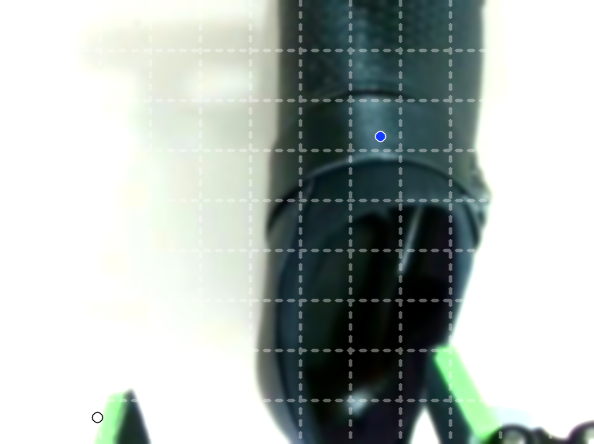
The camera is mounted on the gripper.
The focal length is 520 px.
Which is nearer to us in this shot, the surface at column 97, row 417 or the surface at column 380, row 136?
the surface at column 380, row 136

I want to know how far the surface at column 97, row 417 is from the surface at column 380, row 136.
about 22.7 centimetres

